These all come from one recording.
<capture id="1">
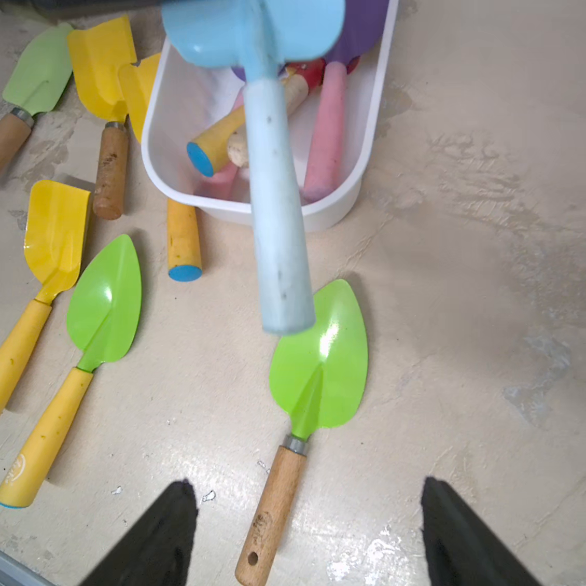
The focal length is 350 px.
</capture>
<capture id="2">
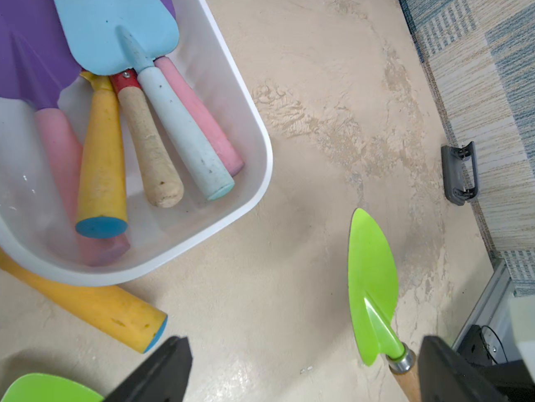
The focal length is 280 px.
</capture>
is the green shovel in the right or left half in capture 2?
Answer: right
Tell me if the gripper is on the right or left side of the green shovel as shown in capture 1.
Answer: right
